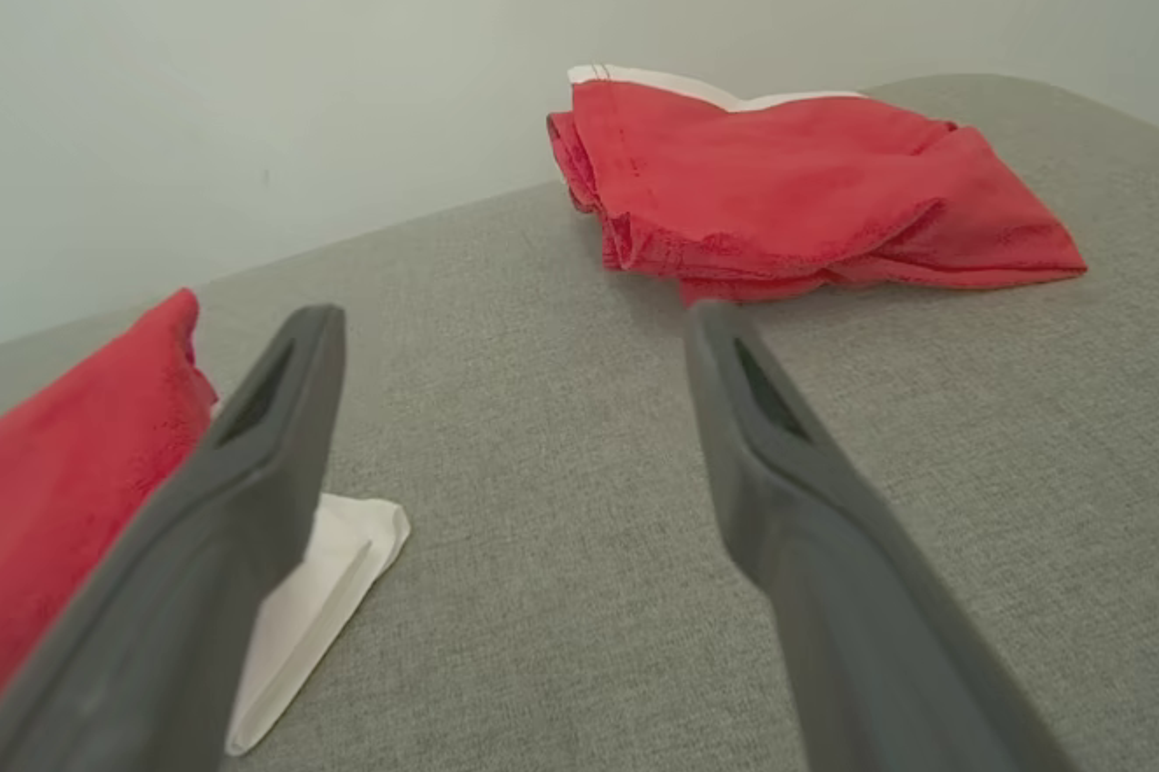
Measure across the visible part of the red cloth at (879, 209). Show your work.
True size ≈ 17.4 cm
Opposite edges: (562, 174), (1065, 230)
Size in the image = √((1065 - 562)² + (230 - 174)²) = 506 px
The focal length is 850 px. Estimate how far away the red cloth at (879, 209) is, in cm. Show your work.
Depth = focal length × true size / size in the image = 850 × 17.4 / 506 = 29.2 cm
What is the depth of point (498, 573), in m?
0.223
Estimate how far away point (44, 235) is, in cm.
57.1
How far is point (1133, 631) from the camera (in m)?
0.177
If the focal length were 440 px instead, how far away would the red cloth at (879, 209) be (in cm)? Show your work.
Depth = focal length × true size / size in the image = 440 × 17.4 / 506 = 15.1 cm
